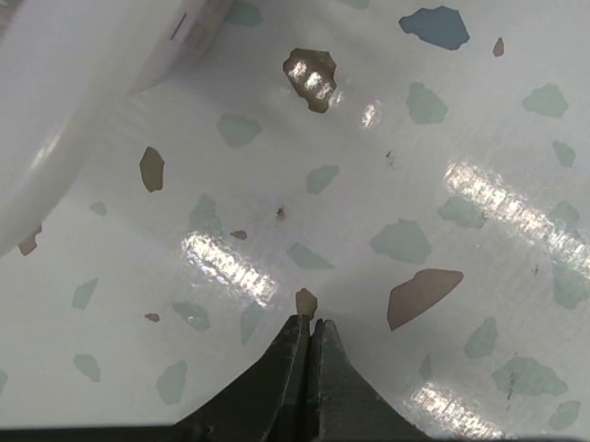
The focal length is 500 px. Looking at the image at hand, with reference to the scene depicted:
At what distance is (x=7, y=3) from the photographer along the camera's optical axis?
0.144 metres

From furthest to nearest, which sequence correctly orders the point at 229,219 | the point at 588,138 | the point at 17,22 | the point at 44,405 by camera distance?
the point at 44,405
the point at 229,219
the point at 588,138
the point at 17,22

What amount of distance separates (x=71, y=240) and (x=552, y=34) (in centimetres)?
16.3

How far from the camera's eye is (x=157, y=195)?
16.6 cm

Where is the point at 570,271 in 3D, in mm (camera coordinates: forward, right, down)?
(142, 82, 15)

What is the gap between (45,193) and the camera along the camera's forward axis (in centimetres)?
5.7

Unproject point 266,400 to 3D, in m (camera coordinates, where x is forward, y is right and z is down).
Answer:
(0.085, -0.005, 0.031)

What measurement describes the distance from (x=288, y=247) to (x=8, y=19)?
3.75 inches

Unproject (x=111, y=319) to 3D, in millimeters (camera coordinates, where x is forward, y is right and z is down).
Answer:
(175, -62, 34)

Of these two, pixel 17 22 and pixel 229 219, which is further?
pixel 229 219

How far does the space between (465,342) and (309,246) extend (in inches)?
2.27

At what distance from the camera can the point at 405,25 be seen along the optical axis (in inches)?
5.72

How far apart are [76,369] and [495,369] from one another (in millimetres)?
142

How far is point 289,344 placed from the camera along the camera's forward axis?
117 mm

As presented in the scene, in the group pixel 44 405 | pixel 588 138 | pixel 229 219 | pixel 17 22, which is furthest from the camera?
pixel 44 405

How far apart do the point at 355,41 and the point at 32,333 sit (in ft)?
0.482

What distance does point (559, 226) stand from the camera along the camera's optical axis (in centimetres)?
14.2

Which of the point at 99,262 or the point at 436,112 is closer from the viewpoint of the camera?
the point at 436,112

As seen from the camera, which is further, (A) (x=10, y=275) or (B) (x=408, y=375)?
(A) (x=10, y=275)

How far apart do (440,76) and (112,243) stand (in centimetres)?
11.7

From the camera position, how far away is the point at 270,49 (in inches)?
6.06

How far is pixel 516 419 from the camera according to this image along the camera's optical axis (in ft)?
0.493

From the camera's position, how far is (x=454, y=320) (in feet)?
0.496
